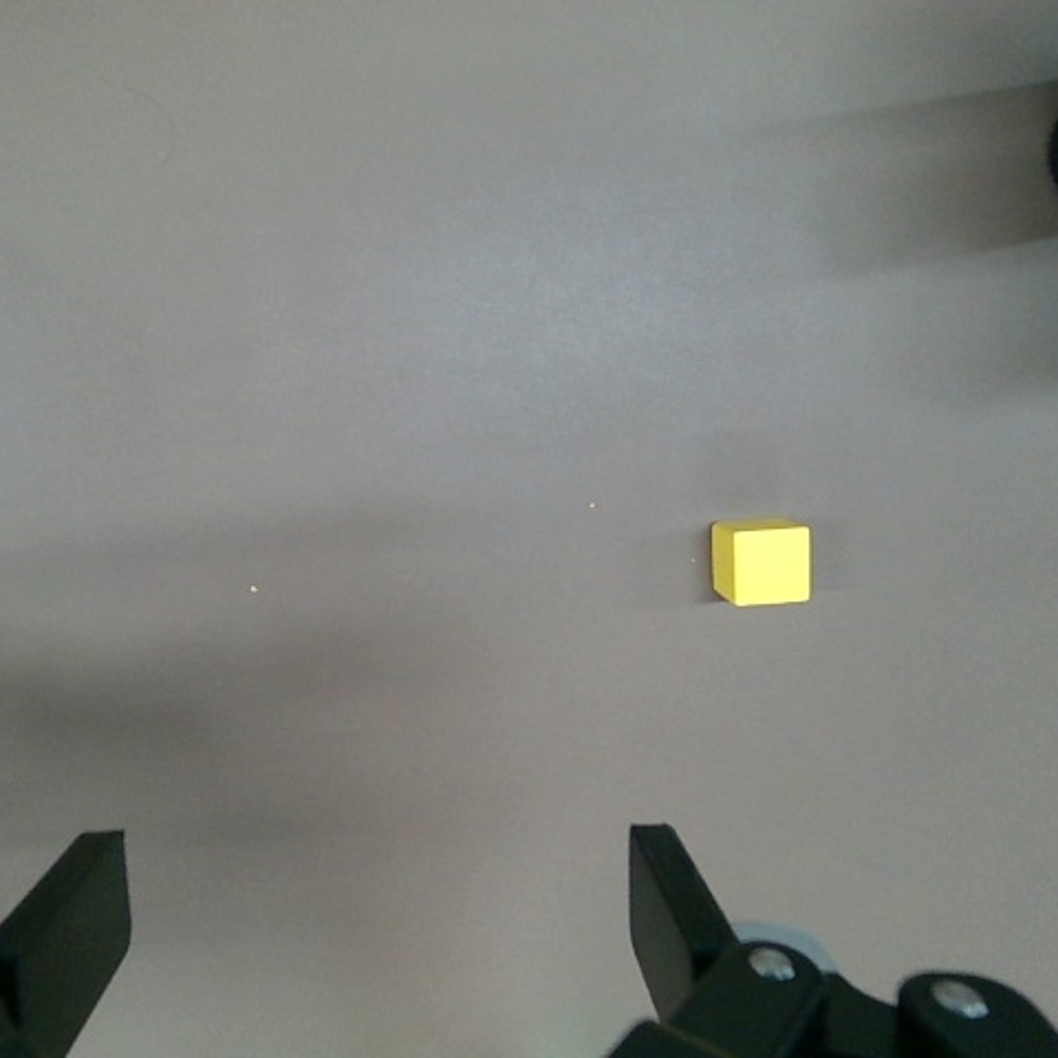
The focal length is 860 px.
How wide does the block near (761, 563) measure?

2.6 inches.

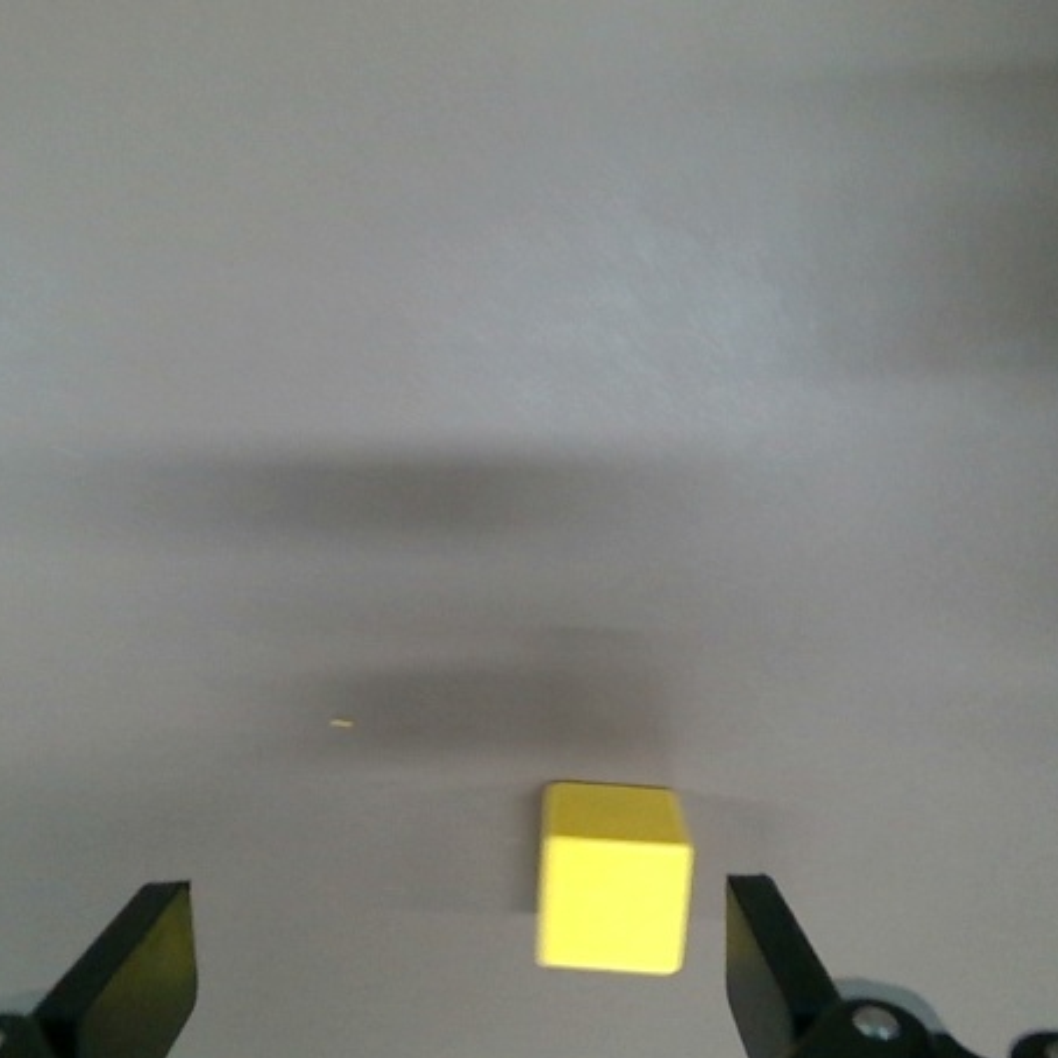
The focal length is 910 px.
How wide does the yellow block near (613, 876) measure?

2.1 inches.

